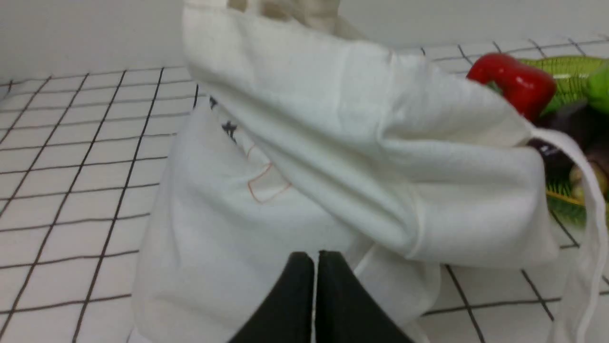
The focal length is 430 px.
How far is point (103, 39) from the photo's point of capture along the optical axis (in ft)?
1.672

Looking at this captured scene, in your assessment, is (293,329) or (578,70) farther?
(578,70)

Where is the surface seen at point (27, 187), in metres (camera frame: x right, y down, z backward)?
(-0.239, 0.009, -0.370)

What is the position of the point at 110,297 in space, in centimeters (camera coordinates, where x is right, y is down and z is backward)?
(-12.8, 7.8, -28.1)

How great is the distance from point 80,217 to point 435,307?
27.1 centimetres

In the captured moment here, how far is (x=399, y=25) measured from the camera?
0.530 m

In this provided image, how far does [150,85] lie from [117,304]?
0.992 feet

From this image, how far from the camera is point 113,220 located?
13.29 inches

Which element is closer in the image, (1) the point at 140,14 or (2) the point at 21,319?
(2) the point at 21,319

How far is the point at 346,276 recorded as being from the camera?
0.322 ft

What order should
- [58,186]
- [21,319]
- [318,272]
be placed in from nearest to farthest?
[318,272] → [21,319] → [58,186]

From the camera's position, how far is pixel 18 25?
0.486m

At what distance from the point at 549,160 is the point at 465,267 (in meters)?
0.113

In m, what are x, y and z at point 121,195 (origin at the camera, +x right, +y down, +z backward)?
(-0.154, 0.015, -0.360)

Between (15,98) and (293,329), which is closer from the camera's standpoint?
(293,329)

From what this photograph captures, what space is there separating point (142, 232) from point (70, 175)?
111 millimetres

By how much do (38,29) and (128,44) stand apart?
0.097m

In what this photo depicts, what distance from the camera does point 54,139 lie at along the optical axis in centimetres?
42.4

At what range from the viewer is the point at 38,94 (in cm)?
49.7

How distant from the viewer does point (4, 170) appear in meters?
0.389

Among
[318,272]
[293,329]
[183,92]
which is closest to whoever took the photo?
[293,329]

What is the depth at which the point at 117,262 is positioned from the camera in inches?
11.97

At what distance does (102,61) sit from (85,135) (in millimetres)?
143
